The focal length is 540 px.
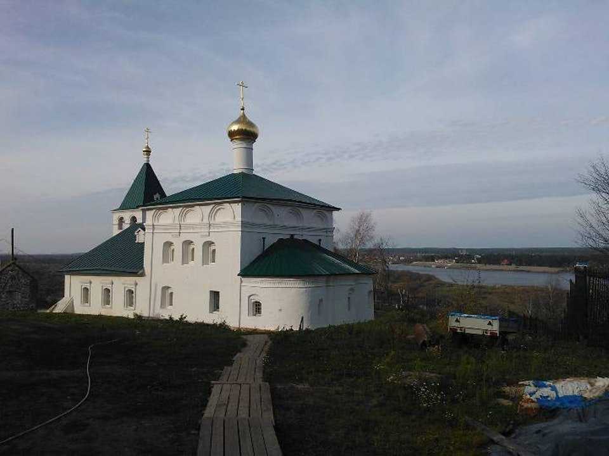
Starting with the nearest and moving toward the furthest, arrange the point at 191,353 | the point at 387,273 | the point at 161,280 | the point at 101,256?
1. the point at 191,353
2. the point at 161,280
3. the point at 101,256
4. the point at 387,273

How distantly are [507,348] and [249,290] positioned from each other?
9209 mm

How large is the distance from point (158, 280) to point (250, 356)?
1183 centimetres

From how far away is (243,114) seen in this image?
73.9ft

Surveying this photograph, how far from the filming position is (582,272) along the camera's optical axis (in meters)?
12.9

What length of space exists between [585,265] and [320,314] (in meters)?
8.05

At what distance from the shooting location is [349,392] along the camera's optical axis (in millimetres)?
7742

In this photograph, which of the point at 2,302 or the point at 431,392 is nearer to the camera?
the point at 431,392

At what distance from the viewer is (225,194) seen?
19.2 m

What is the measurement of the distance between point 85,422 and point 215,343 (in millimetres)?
5817

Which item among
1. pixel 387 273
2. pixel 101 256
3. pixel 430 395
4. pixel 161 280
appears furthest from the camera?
pixel 387 273

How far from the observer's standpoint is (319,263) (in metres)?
18.1

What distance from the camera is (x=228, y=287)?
18609mm

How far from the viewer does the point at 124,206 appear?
29.4 m

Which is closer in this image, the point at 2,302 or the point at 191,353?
the point at 191,353

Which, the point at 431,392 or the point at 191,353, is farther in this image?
the point at 191,353

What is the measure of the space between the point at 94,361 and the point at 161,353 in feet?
4.47

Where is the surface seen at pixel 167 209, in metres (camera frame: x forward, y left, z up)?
(20.86, 5.33, 0.70)

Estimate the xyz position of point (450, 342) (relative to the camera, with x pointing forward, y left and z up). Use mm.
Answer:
(11703, -3172, -2495)

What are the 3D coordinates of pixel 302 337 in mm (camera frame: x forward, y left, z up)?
(12656, 37, -2593)

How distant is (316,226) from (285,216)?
67.0 inches

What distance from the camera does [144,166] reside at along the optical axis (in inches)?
1169

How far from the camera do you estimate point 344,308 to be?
60.8 ft
